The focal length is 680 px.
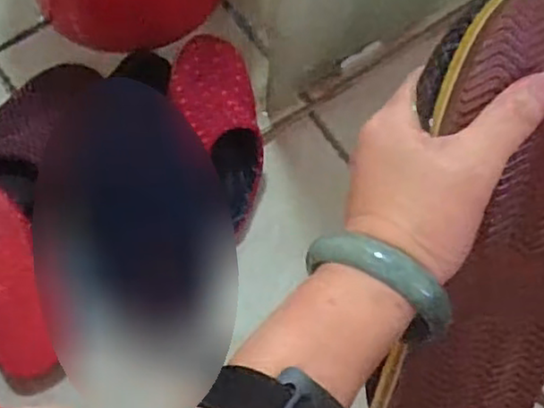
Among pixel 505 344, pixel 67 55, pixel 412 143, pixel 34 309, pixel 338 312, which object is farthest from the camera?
pixel 67 55

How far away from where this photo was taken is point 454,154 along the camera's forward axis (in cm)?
28.9

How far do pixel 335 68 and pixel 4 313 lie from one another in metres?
0.497

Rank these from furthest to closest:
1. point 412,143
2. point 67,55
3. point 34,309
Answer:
point 67,55
point 34,309
point 412,143

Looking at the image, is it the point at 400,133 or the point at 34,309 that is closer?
the point at 400,133

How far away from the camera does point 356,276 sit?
27.5 centimetres

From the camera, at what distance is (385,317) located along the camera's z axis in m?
0.275

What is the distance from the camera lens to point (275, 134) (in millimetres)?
869

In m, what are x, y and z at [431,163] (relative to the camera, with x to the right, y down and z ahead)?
(0.067, -0.017, 0.290)

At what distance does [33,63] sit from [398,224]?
747 mm

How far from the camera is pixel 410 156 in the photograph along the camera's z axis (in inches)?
11.77

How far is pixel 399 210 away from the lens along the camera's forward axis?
28.8cm

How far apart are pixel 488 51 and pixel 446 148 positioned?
0.046m

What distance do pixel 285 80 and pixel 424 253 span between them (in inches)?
23.92

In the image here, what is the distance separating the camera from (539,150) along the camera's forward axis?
31.5 centimetres

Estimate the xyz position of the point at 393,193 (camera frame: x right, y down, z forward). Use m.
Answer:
(0.052, -0.004, 0.293)

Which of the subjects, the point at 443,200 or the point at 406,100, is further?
the point at 406,100

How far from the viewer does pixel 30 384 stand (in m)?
0.736

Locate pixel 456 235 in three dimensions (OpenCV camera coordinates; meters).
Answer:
(0.077, 0.013, 0.290)

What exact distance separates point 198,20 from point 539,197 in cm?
71.1

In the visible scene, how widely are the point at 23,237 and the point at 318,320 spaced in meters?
0.555

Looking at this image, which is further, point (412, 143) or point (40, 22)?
point (40, 22)

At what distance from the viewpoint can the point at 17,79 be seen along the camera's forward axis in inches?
34.92
